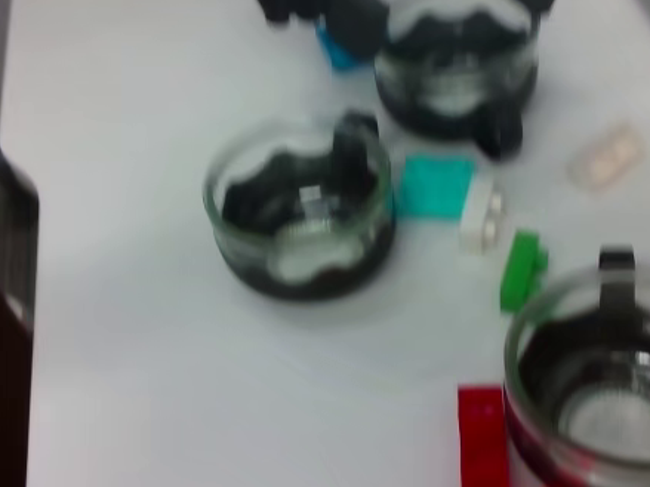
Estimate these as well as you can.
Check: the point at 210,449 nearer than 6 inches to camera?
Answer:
Nope.
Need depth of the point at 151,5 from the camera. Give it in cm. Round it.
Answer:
55 centimetres, roughly.
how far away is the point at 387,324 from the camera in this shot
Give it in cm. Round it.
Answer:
Looks like 36 centimetres.
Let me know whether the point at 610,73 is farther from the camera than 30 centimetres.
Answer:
Yep.
